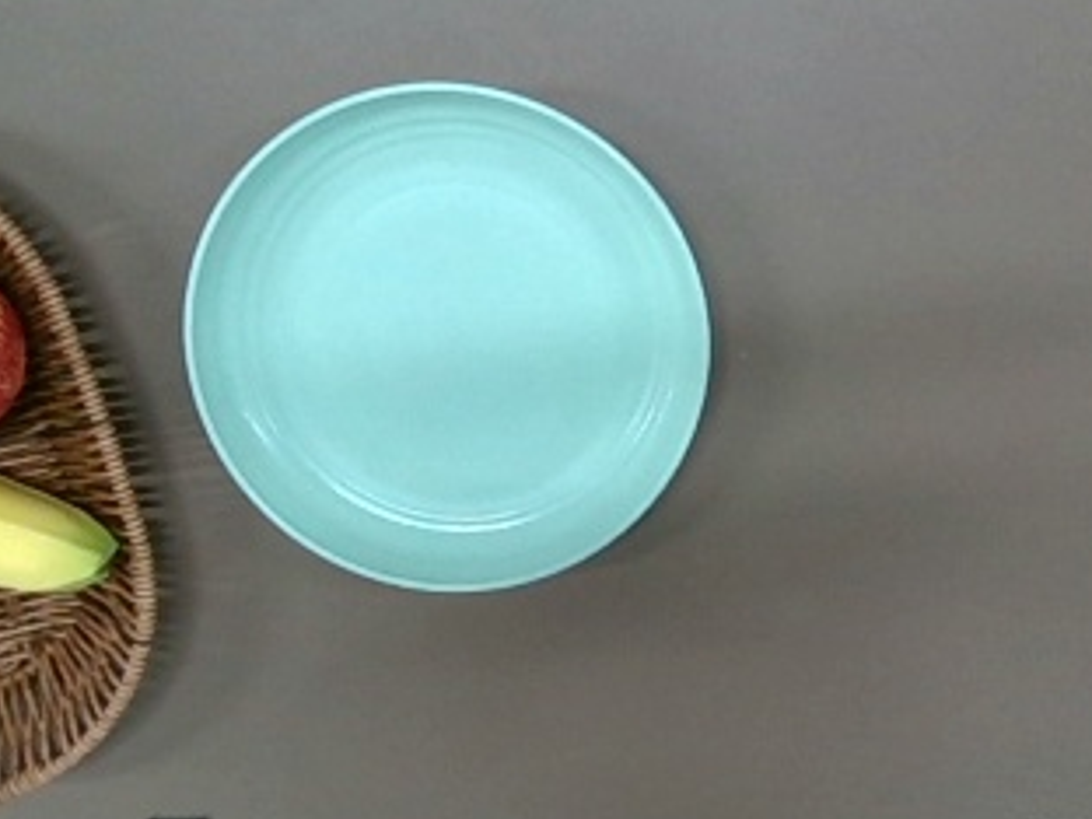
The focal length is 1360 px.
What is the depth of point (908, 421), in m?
0.550
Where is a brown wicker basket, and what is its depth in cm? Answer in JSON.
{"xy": [33, 684], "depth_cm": 55.2}
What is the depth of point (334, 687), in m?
0.570
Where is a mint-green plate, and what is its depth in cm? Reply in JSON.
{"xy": [442, 306], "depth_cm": 53.0}
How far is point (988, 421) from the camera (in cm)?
55.0
